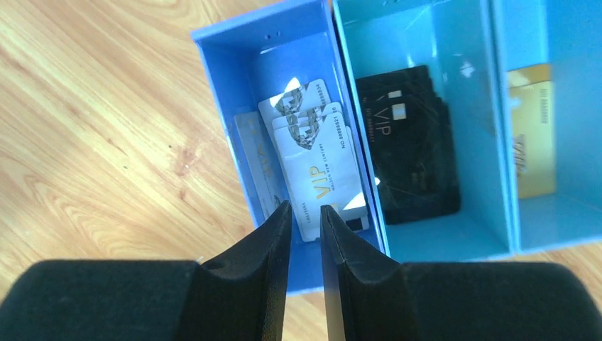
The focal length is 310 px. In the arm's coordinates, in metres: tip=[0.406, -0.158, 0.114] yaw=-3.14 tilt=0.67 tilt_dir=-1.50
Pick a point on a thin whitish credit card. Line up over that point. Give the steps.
Thin whitish credit card: at (320, 167)
Going straight down, the gripper lands at: (313, 172)
Offset right in the image ≈ 0.006 m
Offset up in the image ≈ 0.004 m
Image right, in the arm's axes = (cos(yaw), sin(yaw)) = (cos(-3.14), sin(-3.14)) = (-1.000, -0.002)
Image up, in the arm's axes = (-sin(yaw), cos(yaw)) = (0.002, -1.000)
Move = offset right × image right + offset up × image up = 0.006 × (-1.000, -0.002) + 0.004 × (0.002, -1.000) = (-0.006, -0.004) m
Target = tip + move = (0.406, -0.158) + (-0.006, -0.004) = (0.400, -0.162) m
Distance to move = √((-0.006)² + (-0.004)²) = 0.007 m
Lined up already (within 0.02 m)? 0.007 < 0.02, so yes
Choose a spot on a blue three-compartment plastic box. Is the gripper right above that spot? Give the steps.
Blue three-compartment plastic box: at (477, 38)
Going straight down, the gripper lands at: (313, 172)
Offset right in the image ≈ 0.091 m
Offset up in the image ≈ 0.089 m
Image right, in the arm's axes = (cos(yaw), sin(yaw)) = (cos(-3.14), sin(-3.14)) = (-1.000, -0.002)
Image up, in the arm's axes = (-sin(yaw), cos(yaw)) = (0.002, -1.000)
Move = offset right × image right + offset up × image up = 0.091 × (-1.000, -0.002) + 0.089 × (0.002, -1.000) = (-0.091, -0.089) m
Target = tip + move = (0.406, -0.158) + (-0.091, -0.089) = (0.315, -0.247) m
Distance to move = √((-0.091)² + (-0.089)²) = 0.127 m
Lined up (within 0.02 m)? 0.127 ≥ 0.02, so no
